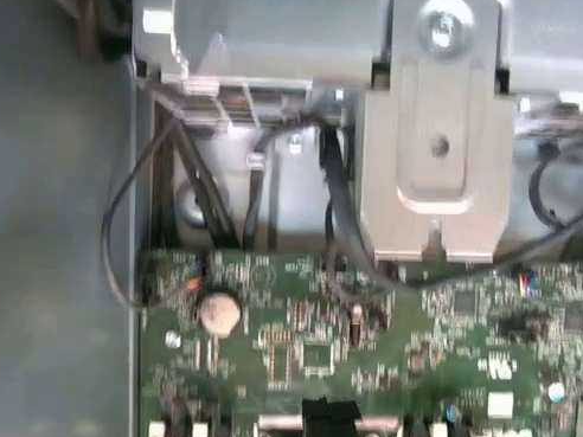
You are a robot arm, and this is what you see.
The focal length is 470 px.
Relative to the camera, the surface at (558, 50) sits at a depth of 147 millimeters.
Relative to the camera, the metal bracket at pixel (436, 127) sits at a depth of 150 millimeters.
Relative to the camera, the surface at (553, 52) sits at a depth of 147 millimeters.
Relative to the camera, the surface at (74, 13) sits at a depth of 165 millimeters.
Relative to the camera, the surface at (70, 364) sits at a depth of 167 millimeters.
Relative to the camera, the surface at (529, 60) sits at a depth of 147 millimeters.
